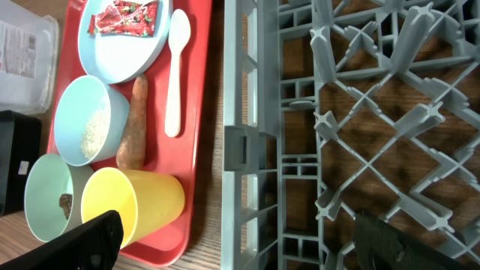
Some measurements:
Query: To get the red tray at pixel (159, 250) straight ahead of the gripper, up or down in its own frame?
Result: down
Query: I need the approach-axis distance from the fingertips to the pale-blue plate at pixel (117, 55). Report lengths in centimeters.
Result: roughly 30.5 cm
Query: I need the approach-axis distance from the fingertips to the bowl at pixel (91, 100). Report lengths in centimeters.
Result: roughly 26.0 cm
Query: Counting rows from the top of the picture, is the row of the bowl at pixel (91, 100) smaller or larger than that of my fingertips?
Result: smaller
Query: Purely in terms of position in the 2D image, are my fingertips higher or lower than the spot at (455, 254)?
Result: higher
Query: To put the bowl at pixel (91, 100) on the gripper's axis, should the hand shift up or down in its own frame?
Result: down
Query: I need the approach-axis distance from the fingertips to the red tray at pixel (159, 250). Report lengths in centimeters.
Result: roughly 13.6 cm
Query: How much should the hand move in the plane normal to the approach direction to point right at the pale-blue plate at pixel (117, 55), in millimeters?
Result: left 182 mm and up 28 mm
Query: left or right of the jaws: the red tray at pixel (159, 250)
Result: left
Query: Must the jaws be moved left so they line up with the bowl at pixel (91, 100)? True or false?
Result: true
